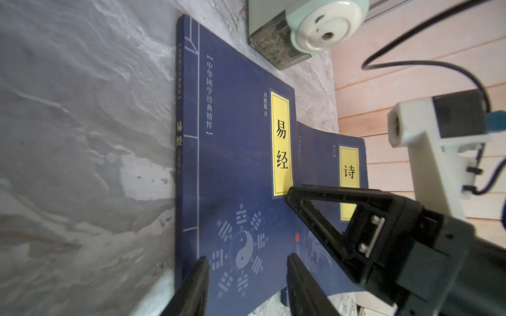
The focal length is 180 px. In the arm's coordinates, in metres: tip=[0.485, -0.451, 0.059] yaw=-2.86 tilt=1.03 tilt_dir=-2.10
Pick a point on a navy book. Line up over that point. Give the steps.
Navy book: at (236, 123)
Where the gripper would land: (219, 252)
Error right in the picture ~ 0.010 m
Error up in the picture ~ 0.080 m
Picture right, in the arm's axes = (cos(yaw), sin(yaw)) = (cos(-2.86), sin(-2.86)) = (-0.961, -0.278)
Picture up, in the arm's axes = (-sin(yaw), cos(yaw)) = (0.278, -0.961)
Move = error right * picture right + error up * picture up = 0.010 * (-0.961, -0.278) + 0.080 * (0.278, -0.961) = (0.013, -0.080) m
Target = tip + move = (0.485, -0.451) + (0.013, -0.080) = (0.498, -0.531) m
Distance to move = sqrt(0.013**2 + (-0.080)**2) = 0.081 m
Lined up already (within 0.02 m)? 0.081 >= 0.02, so no
